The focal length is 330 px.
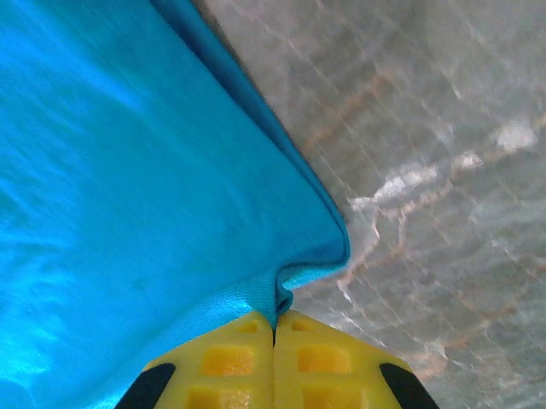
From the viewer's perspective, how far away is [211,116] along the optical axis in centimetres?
10.6

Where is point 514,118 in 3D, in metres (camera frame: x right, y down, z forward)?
(0.064, -0.022, 0.088)

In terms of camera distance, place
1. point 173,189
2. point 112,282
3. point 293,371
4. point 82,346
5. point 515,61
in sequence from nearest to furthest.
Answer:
point 293,371, point 515,61, point 173,189, point 112,282, point 82,346

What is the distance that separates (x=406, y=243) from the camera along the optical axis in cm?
11.6

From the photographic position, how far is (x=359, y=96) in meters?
0.095

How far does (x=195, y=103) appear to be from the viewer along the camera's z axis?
0.105m

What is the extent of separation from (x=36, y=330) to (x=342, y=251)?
0.188 metres

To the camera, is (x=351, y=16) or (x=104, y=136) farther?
(x=104, y=136)

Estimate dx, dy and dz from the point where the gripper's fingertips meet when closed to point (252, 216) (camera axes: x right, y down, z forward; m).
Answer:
(-0.009, -0.030, 0.027)

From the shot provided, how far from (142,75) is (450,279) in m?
0.126

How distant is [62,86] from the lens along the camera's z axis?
112 millimetres

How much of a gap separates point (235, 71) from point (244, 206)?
0.149 ft

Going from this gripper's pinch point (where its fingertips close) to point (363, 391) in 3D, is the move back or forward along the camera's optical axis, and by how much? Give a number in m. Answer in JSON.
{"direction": "back", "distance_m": 0.036}

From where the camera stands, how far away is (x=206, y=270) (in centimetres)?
14.0

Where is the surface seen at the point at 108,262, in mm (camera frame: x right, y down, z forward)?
(-77, 28, 152)

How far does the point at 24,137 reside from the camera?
12.7 cm

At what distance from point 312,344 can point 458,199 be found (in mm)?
67

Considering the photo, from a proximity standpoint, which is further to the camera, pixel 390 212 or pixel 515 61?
pixel 390 212

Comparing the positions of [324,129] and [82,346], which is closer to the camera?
[324,129]

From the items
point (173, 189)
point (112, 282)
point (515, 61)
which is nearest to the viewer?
point (515, 61)

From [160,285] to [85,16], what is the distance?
108 millimetres

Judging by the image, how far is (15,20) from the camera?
10.3cm

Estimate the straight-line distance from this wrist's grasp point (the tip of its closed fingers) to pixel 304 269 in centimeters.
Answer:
3.6

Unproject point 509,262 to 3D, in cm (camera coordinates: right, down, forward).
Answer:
(7.8, 2.0, 11.1)

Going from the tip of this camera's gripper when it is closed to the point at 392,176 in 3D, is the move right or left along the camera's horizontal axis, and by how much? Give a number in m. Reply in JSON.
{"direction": "right", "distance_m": 0.036}

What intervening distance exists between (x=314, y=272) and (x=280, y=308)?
0.038 m

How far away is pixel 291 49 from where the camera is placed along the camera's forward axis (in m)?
0.093
